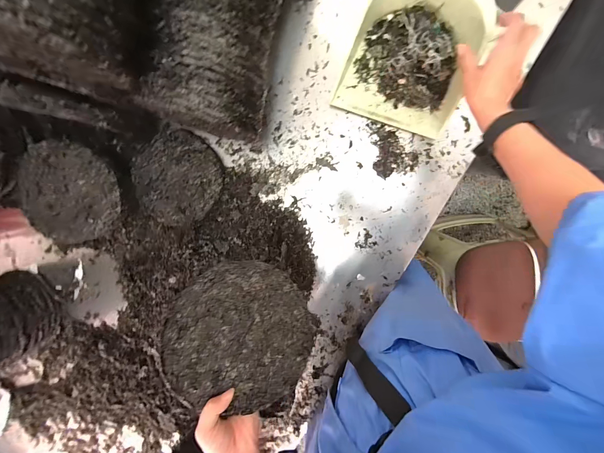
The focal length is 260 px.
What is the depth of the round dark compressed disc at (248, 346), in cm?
37.1
